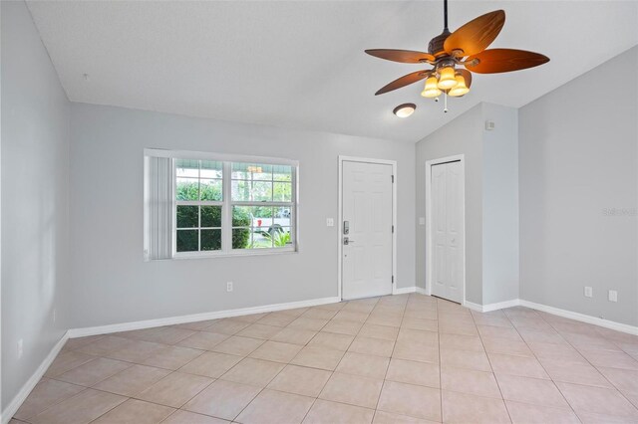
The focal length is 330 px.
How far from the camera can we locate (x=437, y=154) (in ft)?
15.9

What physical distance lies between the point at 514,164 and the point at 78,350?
17.9 ft

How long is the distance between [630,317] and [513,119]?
2.65m

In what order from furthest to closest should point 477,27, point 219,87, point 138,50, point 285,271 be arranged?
point 285,271
point 219,87
point 138,50
point 477,27

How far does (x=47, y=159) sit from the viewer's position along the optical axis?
8.83ft

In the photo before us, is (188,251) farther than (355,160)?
No

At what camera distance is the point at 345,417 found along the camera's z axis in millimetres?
2047

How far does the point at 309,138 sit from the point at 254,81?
4.26 feet

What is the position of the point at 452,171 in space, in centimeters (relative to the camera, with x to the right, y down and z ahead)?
(189, -57, 465)

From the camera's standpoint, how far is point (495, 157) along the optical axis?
4.29 meters

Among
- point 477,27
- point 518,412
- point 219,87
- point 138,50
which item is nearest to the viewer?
point 477,27

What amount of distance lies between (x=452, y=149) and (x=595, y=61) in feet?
5.67

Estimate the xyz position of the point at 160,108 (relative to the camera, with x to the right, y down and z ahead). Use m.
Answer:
(-1.74, -1.14, 3.61)

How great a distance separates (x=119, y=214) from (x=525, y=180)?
502 centimetres

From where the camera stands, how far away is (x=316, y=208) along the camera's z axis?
4.49 metres

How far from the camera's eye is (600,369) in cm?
266

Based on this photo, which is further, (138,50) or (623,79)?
(623,79)

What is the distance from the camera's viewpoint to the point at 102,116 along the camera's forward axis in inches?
135

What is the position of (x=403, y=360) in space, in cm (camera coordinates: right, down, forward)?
(73, 129, 283)

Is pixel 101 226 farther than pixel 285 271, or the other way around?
pixel 285 271

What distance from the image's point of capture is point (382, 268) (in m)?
4.99

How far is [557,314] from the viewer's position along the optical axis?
160 inches

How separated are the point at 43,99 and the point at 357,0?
8.40 ft
